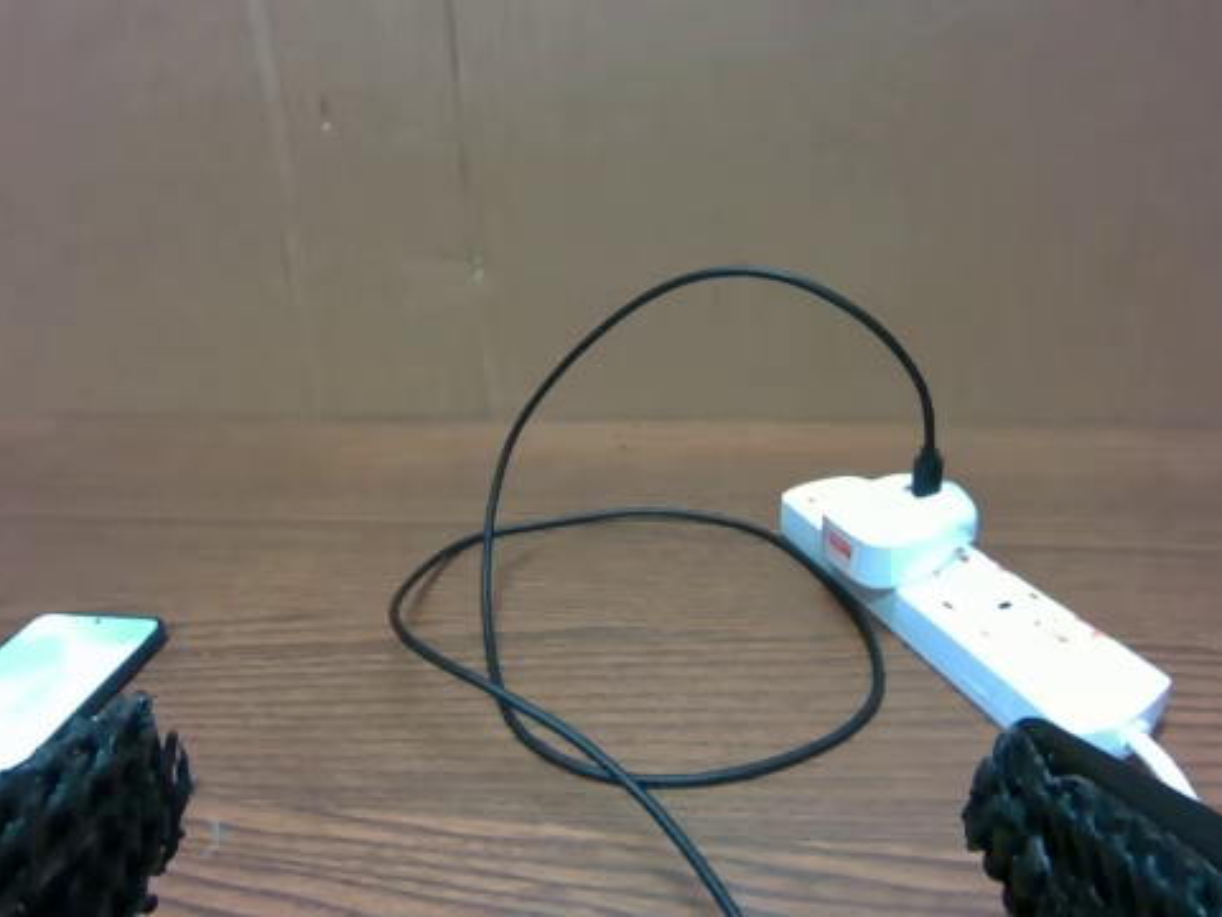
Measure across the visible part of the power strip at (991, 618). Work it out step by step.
Actual span ~ 19.5 cm
Edges: (835, 480), (1192, 795)
Span in the image = sqrt((1192 - 835)**2 + (795 - 480)**2) = 476 px
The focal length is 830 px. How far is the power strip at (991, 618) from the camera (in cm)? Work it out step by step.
Depth = focal length * actual span / span in the image = 830 * 19.5 / 476 = 34.0 cm
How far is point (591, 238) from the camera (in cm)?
58.5
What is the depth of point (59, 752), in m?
0.078
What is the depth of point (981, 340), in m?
0.579
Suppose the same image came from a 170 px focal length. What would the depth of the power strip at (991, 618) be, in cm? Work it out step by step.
Depth = focal length * actual span / span in the image = 170 * 19.5 / 476 = 7.0 cm
